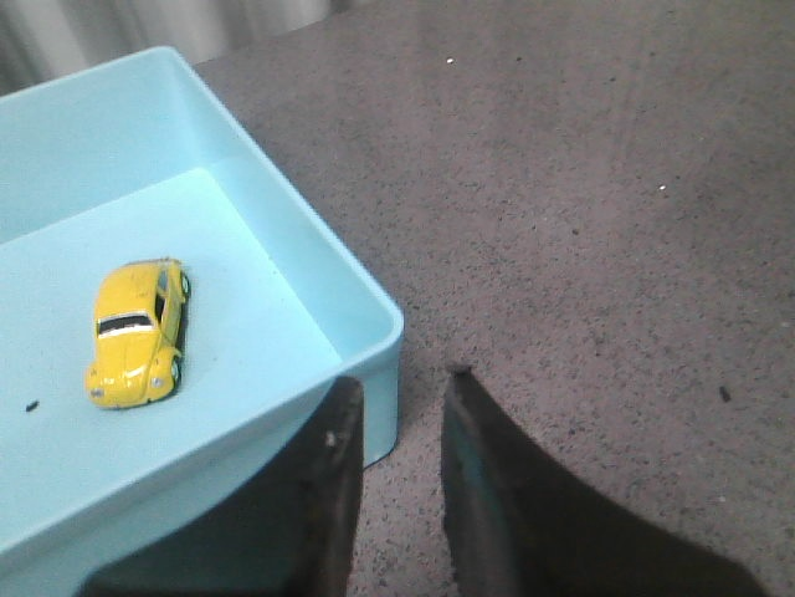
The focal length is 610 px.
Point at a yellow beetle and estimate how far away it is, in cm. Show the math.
Pixel: (133, 372)
Edges: (129, 406), (145, 261)
Size in pixels = √((145 - 129)² + (406 - 261)²) = 146 px
Physical size ≈ 8.7 cm
Depth = focal length · physical size / size in pixels = 610 · 8.7 / 146 = 36.3 cm
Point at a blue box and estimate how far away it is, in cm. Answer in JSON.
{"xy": [128, 167], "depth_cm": 45.7}
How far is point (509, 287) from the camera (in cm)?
39.5
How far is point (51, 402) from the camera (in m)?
0.352
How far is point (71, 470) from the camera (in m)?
0.321
